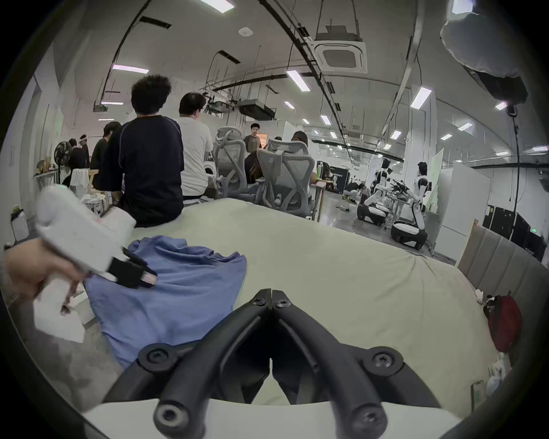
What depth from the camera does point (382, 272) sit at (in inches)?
23.14

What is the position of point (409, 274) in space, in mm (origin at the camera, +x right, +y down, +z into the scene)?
(647, 263, 574)

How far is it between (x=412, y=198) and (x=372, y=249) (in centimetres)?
283.6

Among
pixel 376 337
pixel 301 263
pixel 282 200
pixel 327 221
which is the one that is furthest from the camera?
pixel 327 221

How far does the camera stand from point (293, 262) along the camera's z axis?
59.1 centimetres

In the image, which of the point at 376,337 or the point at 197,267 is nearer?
the point at 376,337

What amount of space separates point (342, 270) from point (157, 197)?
914 mm

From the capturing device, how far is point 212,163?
59.92 inches

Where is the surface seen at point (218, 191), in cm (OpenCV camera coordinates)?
(-59.2, -30.7, 165.1)

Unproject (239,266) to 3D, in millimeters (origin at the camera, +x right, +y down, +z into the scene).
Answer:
(-113, 148, 498)

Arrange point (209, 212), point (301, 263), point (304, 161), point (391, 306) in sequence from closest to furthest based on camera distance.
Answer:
point (391, 306) → point (301, 263) → point (209, 212) → point (304, 161)

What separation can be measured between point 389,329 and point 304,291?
0.916 ft

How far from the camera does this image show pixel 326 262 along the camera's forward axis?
0.625 metres

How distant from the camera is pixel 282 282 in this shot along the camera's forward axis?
0.475 metres

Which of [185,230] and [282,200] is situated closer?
[185,230]

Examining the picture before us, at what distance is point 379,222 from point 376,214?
189 millimetres

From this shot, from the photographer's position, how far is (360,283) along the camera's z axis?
50.6 cm

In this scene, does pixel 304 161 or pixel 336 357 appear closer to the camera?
pixel 336 357

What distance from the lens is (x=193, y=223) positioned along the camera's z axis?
2.541 feet

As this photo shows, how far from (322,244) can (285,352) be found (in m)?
0.759

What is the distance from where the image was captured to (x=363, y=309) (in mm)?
384

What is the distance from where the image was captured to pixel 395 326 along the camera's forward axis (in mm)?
309

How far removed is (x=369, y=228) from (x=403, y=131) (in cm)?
416.4
